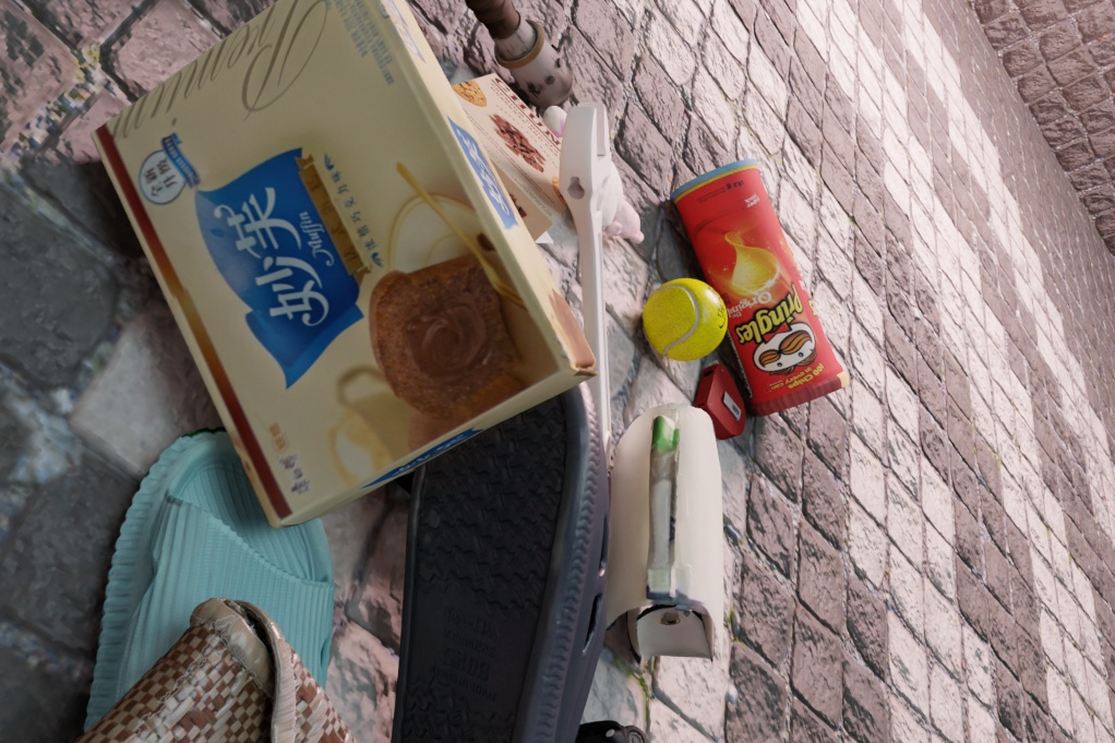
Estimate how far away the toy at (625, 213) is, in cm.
77.7
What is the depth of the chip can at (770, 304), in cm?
88.6
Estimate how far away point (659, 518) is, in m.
0.594
